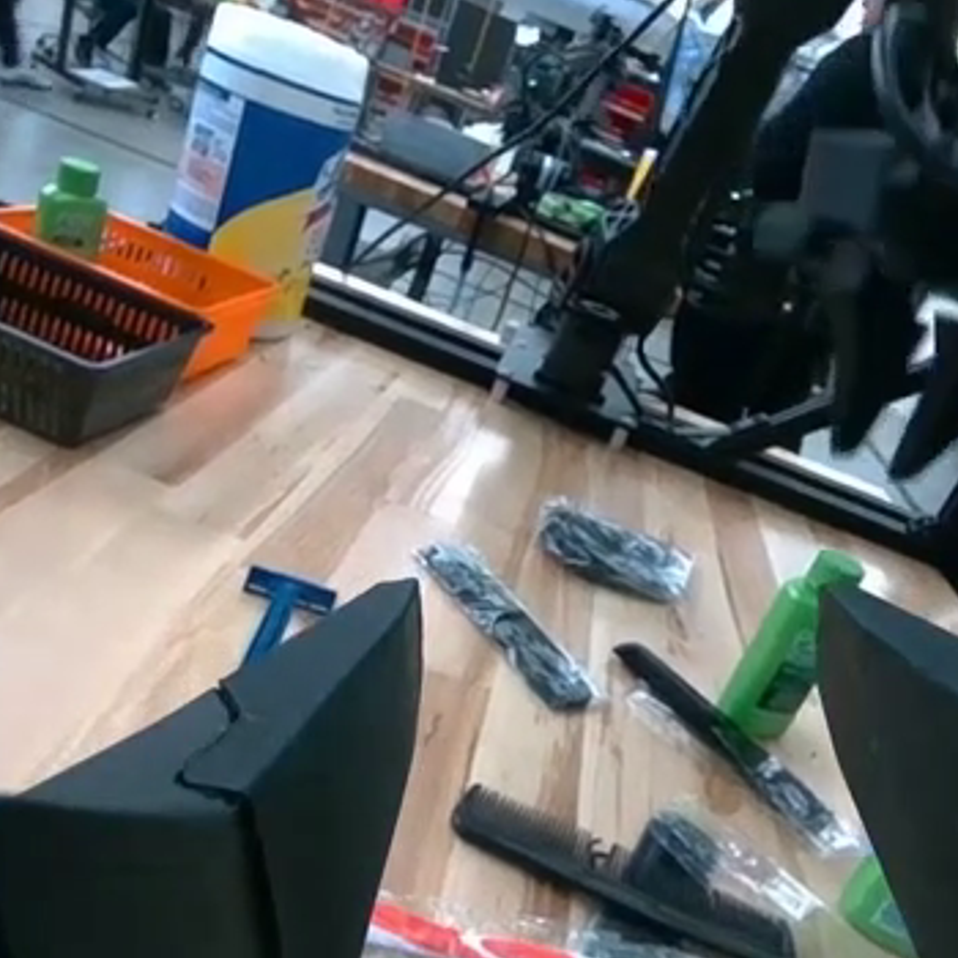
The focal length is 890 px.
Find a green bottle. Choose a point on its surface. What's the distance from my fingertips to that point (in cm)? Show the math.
Where the fingertips would meet: at (620, 638), depth ≈ 11.0 cm
Green bottle: at (767, 688), depth ≈ 42.5 cm
Forward = object depth − fingertip depth = 42.5 − 11.0 = 31.5 cm
Right of the fingertips ≈ 10.0 cm
Down from the fingertips ≈ 7.9 cm
Distance = √(forward² + right² + down²) = √(31.5² + 10.0² + 7.9²) = 34.0 cm
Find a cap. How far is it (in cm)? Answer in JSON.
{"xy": [80, 173], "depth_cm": 52.1}
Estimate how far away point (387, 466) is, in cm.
55.8
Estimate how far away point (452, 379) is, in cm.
76.1
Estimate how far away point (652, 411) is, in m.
0.795
